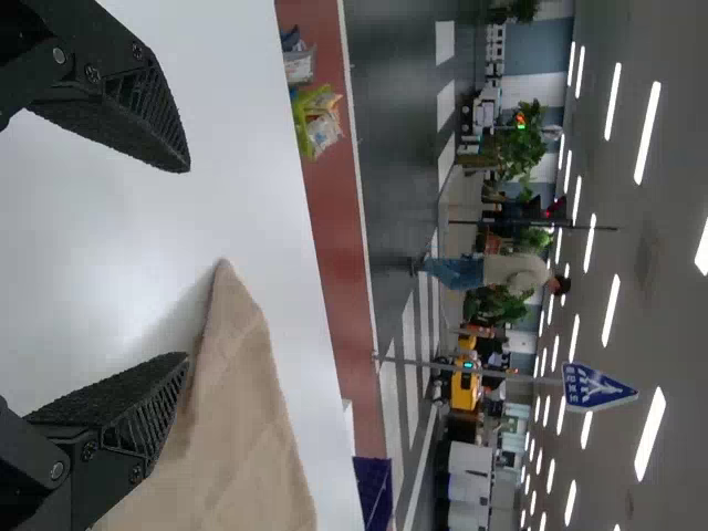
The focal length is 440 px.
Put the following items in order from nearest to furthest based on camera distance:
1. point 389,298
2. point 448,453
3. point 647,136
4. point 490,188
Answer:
point 389,298 < point 647,136 < point 448,453 < point 490,188

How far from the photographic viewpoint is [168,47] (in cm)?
32.8

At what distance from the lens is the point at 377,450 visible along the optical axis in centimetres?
435.4

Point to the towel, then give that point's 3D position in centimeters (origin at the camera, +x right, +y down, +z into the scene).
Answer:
[238,410], at (-11.4, 14.8, 42.9)

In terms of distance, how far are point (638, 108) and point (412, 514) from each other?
6646mm

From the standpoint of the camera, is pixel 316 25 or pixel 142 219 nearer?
pixel 142 219

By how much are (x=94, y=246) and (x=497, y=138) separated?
32.108ft

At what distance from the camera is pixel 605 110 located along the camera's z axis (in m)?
7.828

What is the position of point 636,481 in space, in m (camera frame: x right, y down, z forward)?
(3.272, 2.550, 4.965)

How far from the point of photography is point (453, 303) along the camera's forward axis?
8.666 meters

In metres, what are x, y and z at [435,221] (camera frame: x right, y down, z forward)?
(1.270, -0.612, 6.742)

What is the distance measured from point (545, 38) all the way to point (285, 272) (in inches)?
556.41

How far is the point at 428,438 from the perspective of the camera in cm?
739.7

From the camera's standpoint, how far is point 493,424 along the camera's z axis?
32.006 feet

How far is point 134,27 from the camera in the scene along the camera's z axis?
0.298 m

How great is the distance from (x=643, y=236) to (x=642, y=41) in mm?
2825

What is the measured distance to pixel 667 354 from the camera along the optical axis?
14.559 ft

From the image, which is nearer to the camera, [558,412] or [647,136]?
[647,136]

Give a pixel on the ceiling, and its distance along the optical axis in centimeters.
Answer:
(664, 321), 459.4 centimeters
